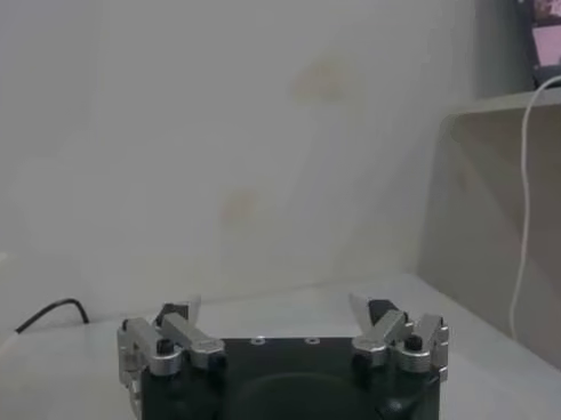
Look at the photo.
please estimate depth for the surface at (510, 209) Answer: In camera coordinates, the surface at (510, 209) has a depth of 653 millimetres.
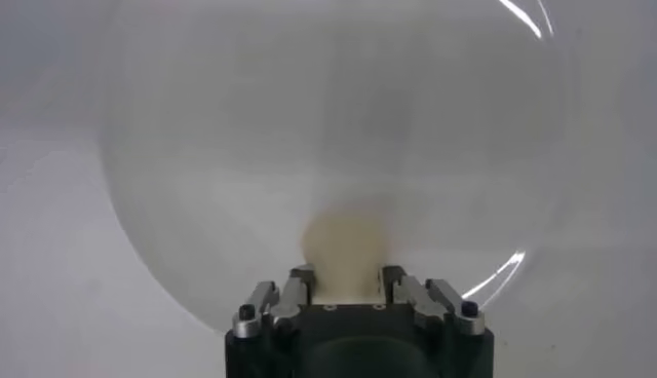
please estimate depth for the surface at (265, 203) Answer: In camera coordinates, the surface at (265, 203) has a depth of 241 millimetres.
